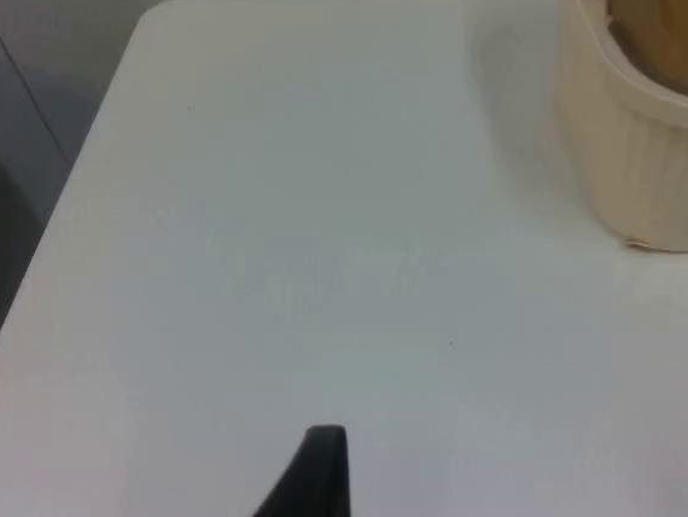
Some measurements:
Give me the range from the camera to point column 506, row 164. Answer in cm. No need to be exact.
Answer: 55 cm
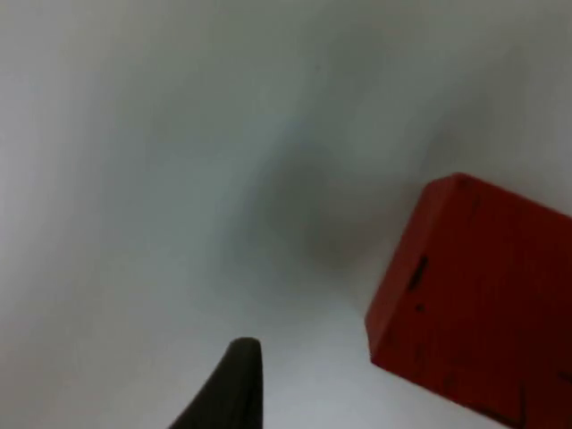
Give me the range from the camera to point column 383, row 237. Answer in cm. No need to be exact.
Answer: 18 cm
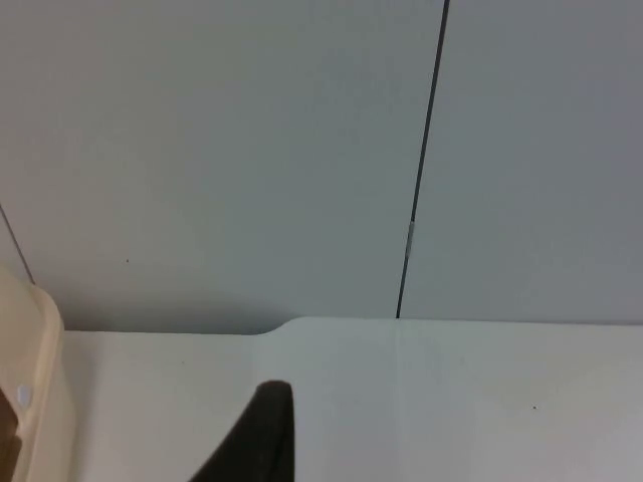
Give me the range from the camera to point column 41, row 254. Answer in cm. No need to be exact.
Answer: 63 cm
